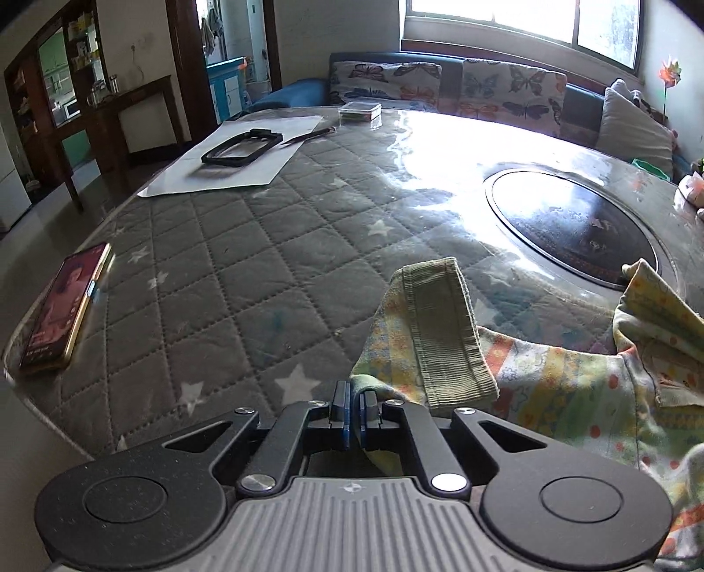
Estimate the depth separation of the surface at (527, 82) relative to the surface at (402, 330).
1.11 m
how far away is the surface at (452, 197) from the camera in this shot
0.32 m
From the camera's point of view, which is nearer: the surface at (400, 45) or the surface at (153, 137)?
the surface at (400, 45)
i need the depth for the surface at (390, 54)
1.45 m
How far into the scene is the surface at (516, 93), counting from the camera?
1.33 m
